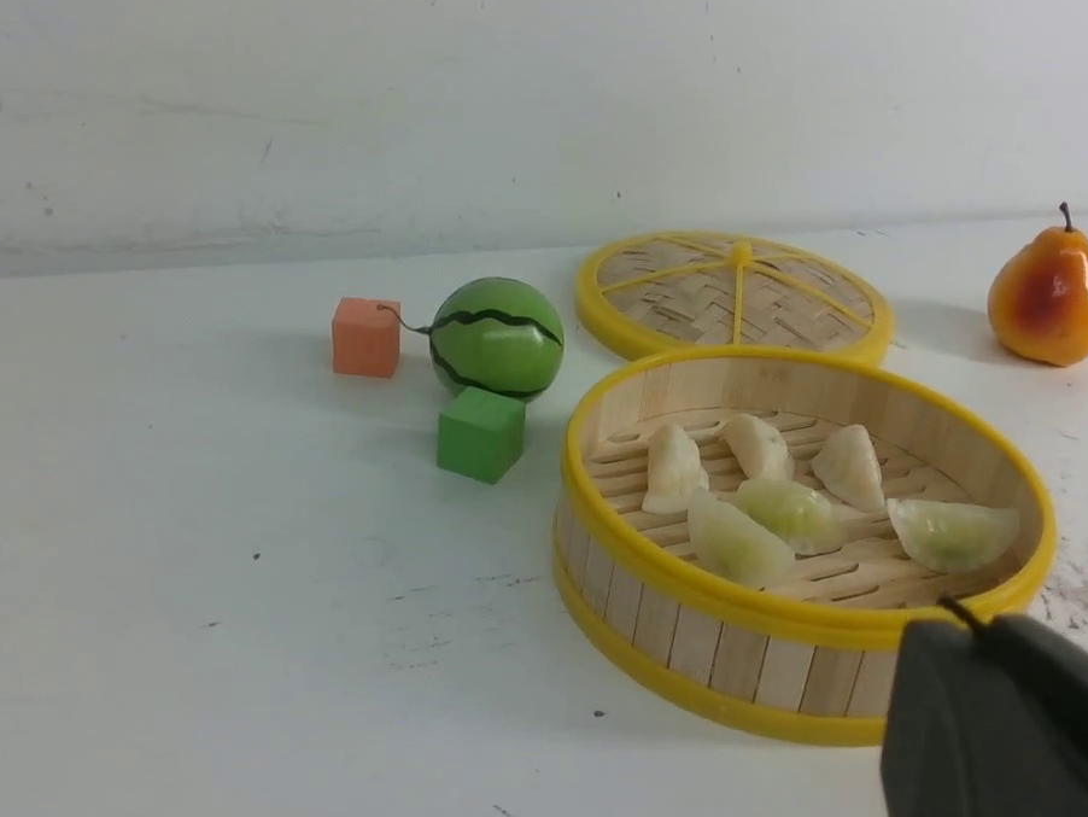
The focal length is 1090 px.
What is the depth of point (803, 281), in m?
0.76
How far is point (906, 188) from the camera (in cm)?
97.6
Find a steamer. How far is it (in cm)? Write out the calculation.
Position in the image: (733, 654)
Edge pixels: (558, 498), (1037, 594)
Apparent size = √((1037 - 558)² + (594 - 498)²) = 489 px
Actual size ≈ 20.6 cm
Distance from the camera = focal length × actual size / apparent size = 1090 × 20.6 / 489 = 45.9 cm
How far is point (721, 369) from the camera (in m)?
0.60
